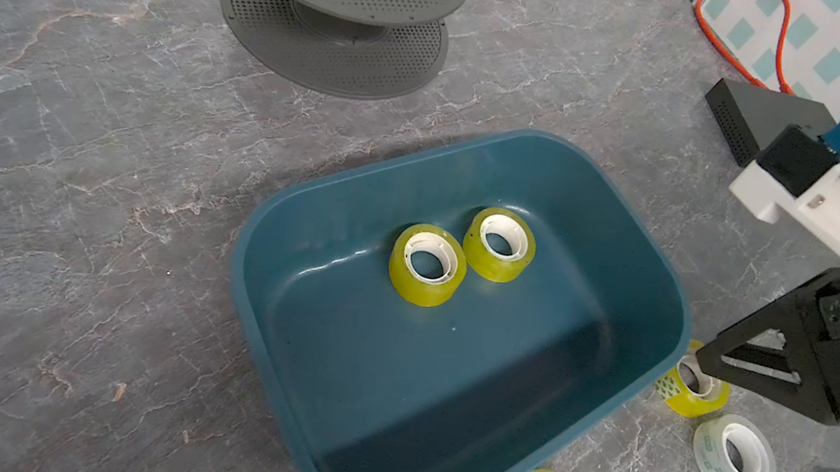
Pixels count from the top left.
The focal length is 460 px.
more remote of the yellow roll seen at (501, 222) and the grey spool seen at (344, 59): The grey spool
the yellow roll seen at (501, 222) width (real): 4.6 cm
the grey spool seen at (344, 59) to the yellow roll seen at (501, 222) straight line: 18.7 cm
